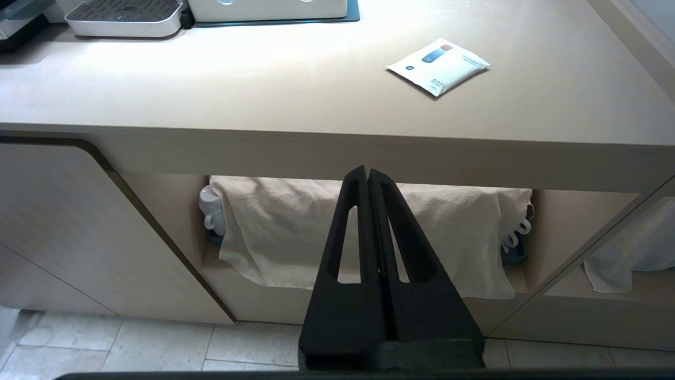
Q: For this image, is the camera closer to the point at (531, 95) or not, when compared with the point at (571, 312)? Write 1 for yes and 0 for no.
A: 1
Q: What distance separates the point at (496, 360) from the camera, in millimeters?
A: 1092 millimetres
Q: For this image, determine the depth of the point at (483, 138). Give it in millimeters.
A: 425 millimetres
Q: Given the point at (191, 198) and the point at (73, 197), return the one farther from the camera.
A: The point at (191, 198)
